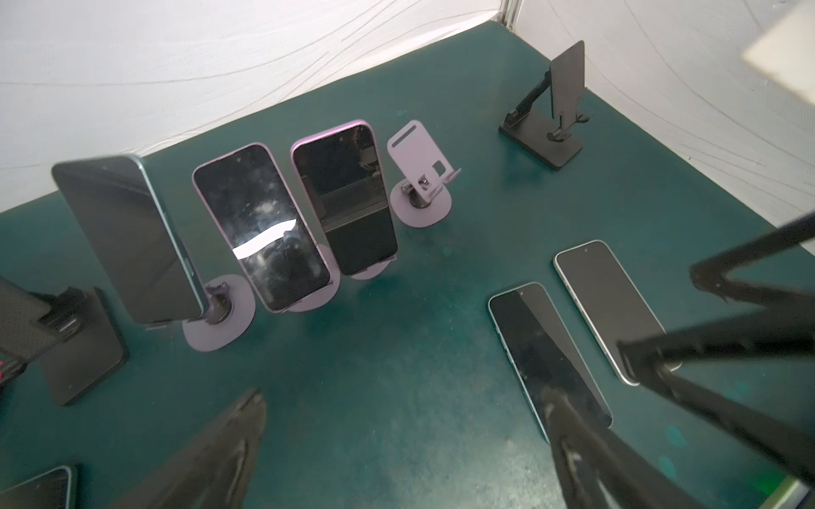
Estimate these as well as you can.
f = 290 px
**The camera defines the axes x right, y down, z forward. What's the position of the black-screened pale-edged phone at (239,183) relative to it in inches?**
-5.9, -2.1, 10.5

